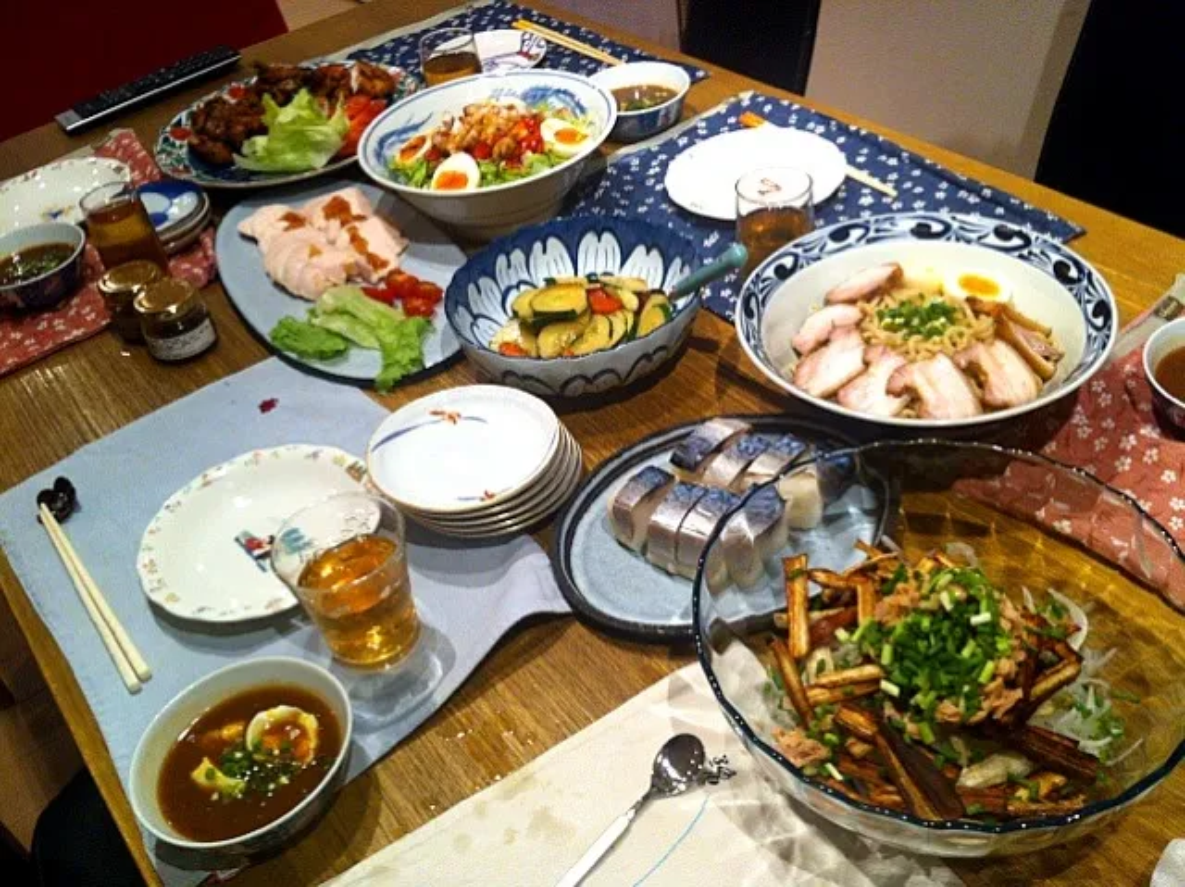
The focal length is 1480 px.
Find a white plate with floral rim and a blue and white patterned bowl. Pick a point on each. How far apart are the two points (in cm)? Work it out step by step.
White plate with floral rim: at (236, 532), depth ≈ 106.8 cm
Blue and white patterned bowl: at (932, 247), depth ≈ 113.7 cm
Offset across the image ≈ 56.3 cm
Depth offset = 113.7 − 106.8 = 6.9 cm
Total distance = √(offset across the image² + depth offset²) = √(56.3² + 6.9²) = 56.7 cm
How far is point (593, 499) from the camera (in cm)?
103.8
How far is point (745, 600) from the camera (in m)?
0.904
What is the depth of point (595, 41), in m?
1.656
